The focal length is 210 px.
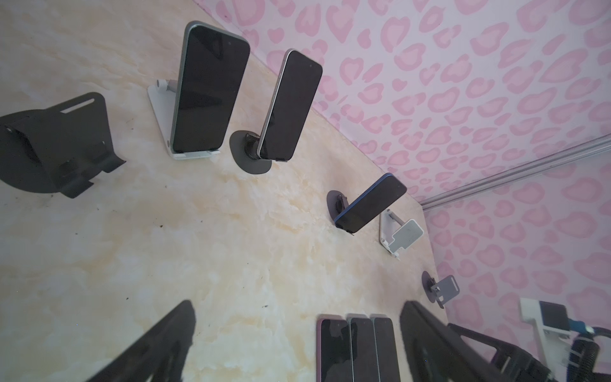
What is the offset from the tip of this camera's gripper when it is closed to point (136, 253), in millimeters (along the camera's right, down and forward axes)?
(-173, 13, 137)

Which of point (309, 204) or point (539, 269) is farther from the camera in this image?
point (539, 269)

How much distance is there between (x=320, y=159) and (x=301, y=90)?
0.23m

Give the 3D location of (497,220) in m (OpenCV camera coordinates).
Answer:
(0.683, 0.094, 0.727)

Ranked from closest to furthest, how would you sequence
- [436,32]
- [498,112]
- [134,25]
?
[134,25] < [436,32] < [498,112]

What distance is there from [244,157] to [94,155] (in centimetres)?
19.5

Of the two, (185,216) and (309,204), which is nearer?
(185,216)

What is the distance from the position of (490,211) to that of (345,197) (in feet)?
2.01

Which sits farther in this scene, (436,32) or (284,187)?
(436,32)

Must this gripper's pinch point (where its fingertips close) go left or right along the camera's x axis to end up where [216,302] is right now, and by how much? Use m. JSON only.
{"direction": "left", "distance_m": 0.099}

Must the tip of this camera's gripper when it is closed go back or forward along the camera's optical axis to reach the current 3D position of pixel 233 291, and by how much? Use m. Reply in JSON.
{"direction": "forward", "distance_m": 0.189}

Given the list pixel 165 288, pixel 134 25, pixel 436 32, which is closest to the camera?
pixel 165 288

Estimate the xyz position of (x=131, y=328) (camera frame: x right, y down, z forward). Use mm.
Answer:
(-162, 125, 208)

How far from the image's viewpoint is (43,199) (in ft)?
0.66

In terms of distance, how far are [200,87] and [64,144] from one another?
12.7 centimetres

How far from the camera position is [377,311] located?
0.46 metres

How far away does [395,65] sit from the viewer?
0.52 meters

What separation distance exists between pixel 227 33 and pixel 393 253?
22.29 inches

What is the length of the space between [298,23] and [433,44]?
0.31 meters

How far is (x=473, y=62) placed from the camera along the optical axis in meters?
0.50

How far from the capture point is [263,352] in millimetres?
280

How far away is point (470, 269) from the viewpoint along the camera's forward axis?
0.73 m

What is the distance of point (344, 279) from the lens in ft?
1.41

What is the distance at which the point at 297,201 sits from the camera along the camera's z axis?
0.42 meters

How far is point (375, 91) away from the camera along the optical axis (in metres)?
0.57

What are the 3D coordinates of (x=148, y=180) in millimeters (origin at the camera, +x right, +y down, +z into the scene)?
(-184, -11, 264)

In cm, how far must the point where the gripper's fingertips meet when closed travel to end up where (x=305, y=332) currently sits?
28.2
